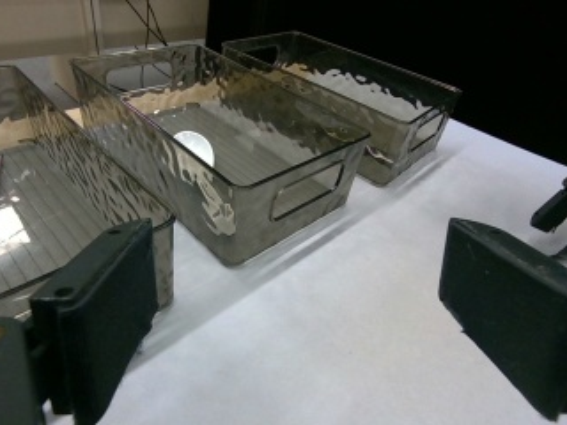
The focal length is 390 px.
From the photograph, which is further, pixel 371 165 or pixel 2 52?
pixel 2 52

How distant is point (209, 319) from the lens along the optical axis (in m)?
0.25

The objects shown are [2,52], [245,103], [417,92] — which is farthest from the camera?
[2,52]

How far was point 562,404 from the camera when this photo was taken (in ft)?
0.22

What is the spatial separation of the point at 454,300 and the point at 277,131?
0.35 m

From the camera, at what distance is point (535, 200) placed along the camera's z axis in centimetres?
43.9

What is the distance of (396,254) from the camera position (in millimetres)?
334

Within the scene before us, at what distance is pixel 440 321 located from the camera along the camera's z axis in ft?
0.93

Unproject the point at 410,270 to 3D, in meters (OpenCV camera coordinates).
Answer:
(0.104, 0.048, 0.321)

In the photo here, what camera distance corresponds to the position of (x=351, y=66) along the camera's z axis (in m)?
0.54

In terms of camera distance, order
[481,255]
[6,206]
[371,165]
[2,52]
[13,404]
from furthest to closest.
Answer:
[2,52]
[371,165]
[6,206]
[481,255]
[13,404]

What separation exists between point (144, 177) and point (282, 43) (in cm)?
34.3

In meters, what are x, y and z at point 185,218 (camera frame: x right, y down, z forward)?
(-0.080, 0.005, 0.310)

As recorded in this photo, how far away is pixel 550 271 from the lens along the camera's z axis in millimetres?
70

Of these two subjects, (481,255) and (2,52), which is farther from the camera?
(2,52)

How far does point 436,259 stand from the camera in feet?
1.11

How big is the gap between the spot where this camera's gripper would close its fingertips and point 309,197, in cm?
26.2

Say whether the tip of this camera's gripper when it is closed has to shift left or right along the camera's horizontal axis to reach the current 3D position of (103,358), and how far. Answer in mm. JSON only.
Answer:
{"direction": "left", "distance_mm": 38}

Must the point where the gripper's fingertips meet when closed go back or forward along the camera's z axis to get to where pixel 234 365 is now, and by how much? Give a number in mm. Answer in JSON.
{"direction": "forward", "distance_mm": 118}

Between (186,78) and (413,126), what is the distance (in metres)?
0.28

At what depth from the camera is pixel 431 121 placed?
41.9cm

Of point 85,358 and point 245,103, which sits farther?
point 245,103

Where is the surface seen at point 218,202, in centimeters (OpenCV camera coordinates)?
(-4.4, -0.7, 26.2)

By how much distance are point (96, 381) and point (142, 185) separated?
181 mm

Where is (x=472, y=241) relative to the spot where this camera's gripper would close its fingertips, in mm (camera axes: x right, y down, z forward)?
(35, -1, -30)

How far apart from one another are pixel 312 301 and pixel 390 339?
5.8cm
